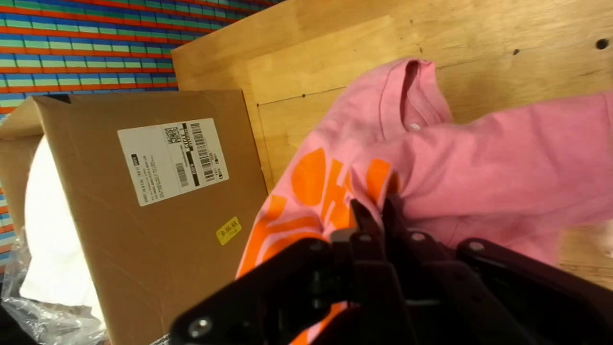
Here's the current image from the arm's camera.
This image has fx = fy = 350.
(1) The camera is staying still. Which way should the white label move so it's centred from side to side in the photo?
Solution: right
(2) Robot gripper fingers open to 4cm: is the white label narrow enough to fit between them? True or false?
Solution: false
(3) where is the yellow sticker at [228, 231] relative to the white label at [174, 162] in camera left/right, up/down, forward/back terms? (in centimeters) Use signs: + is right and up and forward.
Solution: +6.3, -10.8, +6.2
